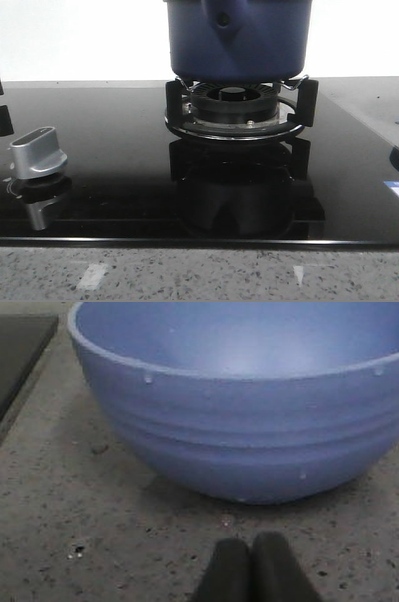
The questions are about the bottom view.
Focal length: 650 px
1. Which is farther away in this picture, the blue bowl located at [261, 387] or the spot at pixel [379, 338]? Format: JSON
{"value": "spot at pixel [379, 338]"}
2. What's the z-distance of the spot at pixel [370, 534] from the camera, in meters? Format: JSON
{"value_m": 0.242}
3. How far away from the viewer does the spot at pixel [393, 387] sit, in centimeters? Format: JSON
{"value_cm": 20.6}
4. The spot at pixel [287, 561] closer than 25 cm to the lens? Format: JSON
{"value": true}
